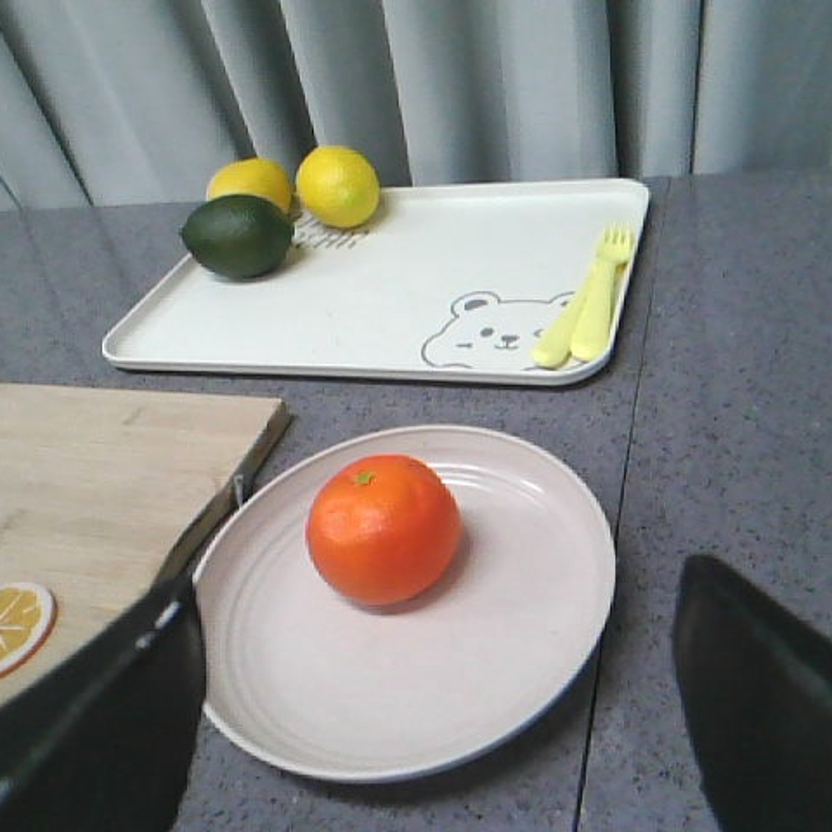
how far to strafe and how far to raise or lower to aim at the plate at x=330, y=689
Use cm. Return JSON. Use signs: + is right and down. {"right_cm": -4.8, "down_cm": 17.7}
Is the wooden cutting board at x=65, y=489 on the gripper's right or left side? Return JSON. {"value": "left"}
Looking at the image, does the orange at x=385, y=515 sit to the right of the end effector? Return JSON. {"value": false}
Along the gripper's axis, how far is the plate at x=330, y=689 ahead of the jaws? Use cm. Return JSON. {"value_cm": 20.3}
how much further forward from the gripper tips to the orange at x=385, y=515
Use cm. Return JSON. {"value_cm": 23.3}
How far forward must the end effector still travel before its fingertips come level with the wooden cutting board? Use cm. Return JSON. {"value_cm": 34.7}
